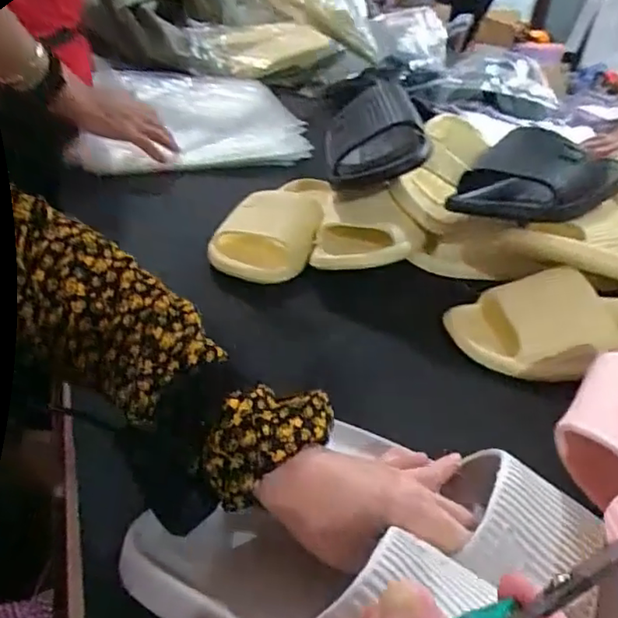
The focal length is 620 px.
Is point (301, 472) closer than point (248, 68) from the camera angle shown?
Yes

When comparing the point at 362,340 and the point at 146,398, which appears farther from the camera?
the point at 362,340

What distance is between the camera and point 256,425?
329mm

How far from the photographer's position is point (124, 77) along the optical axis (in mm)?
1167

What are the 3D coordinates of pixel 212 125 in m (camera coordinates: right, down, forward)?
(-0.154, -0.291, 0.993)

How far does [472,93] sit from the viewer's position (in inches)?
43.09

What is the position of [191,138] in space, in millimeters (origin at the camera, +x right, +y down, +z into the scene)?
(-178, -257, 942)

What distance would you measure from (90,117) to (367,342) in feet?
1.652

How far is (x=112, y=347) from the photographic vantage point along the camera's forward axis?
35.3 centimetres

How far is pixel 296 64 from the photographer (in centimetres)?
125.0

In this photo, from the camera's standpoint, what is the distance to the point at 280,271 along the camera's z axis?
0.667m

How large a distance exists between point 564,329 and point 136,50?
3.500 ft

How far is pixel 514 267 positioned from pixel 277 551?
0.430 m

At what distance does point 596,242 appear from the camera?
576 millimetres

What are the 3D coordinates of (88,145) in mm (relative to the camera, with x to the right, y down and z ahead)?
(-308, -228, 872)

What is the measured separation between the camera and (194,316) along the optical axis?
37.3 cm

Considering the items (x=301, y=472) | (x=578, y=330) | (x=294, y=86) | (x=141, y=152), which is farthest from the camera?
(x=294, y=86)

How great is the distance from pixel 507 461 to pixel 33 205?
331 millimetres

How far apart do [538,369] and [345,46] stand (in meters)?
0.859

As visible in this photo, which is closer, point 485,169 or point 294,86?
point 485,169

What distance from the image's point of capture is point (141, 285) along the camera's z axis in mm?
374

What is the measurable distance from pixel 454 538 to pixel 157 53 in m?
1.188

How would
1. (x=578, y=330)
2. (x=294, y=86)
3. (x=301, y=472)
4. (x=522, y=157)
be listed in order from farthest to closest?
(x=294, y=86), (x=522, y=157), (x=578, y=330), (x=301, y=472)
